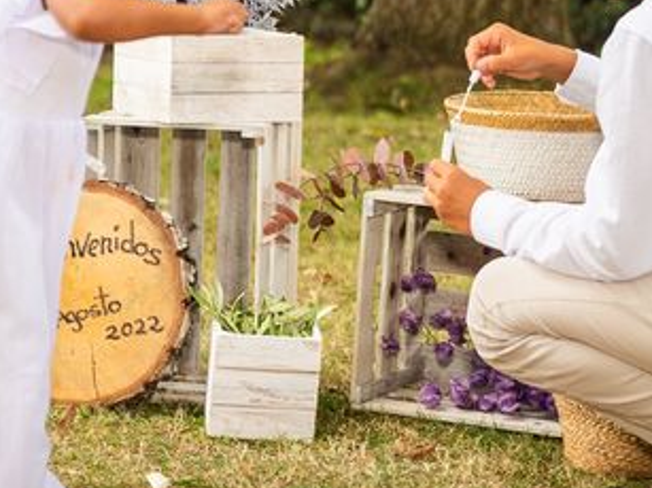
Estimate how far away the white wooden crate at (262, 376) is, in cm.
365.6
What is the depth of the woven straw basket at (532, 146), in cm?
348.2
